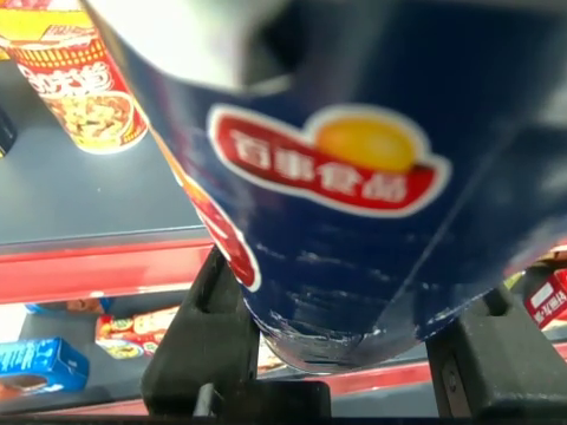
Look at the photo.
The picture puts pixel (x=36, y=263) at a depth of 29.3 cm.
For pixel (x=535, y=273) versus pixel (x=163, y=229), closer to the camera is pixel (x=163, y=229).
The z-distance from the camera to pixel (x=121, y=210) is 31.1 cm.
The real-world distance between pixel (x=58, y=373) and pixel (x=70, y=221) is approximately 37.7 cm.
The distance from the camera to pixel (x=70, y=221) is 30.5 cm.
